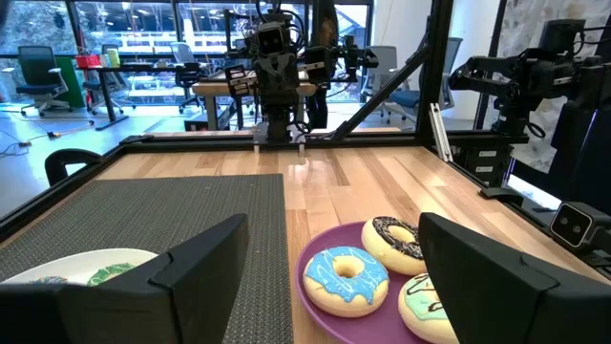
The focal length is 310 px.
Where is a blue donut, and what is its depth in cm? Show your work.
Position in the image: (361, 285)
Endpoints: (320, 252), (373, 290)
Size in the image = sqrt((373 - 320)^2 + (290 - 252)^2) = 65 px
Physical size ≈ 6.3 cm
Depth = focal length * physical size / size in the image = 310 * 6.3 / 65 = 30.0 cm
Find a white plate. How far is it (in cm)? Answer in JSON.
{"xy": [77, 267], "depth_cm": 32.6}
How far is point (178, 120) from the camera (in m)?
3.711
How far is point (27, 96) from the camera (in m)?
4.051
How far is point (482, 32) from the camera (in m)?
3.192
